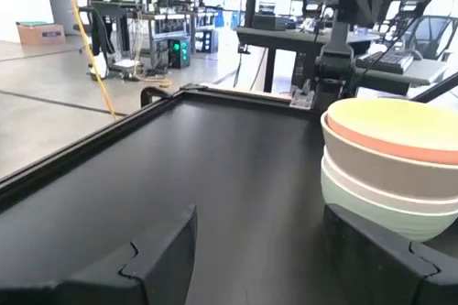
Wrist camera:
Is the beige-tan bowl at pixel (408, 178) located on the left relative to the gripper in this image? no
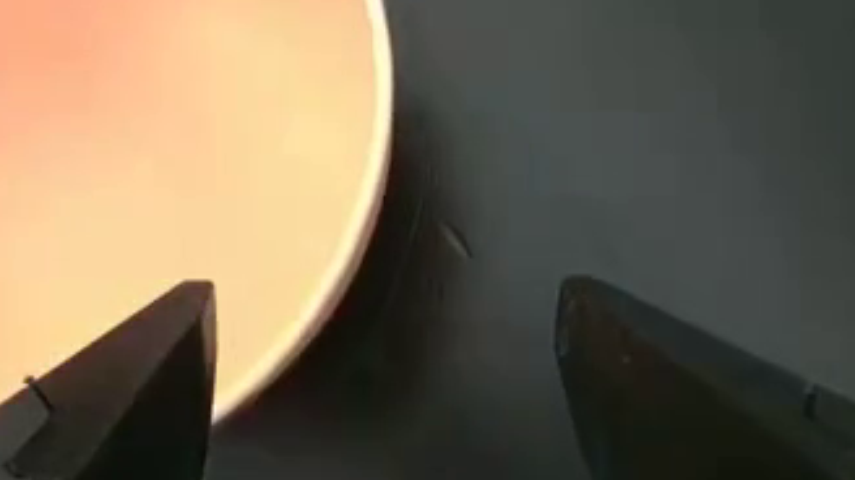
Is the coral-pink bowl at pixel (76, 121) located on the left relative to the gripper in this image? yes
